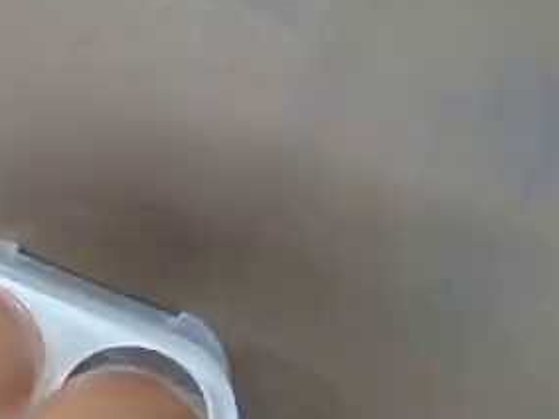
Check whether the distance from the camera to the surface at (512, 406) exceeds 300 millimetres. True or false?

False.

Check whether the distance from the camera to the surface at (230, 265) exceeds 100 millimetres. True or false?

True.

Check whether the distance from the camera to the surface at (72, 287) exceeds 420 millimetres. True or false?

False.

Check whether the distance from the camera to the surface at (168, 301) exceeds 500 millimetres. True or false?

False.

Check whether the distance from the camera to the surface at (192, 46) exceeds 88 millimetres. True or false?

True.

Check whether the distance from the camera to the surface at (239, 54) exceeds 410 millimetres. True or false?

False.

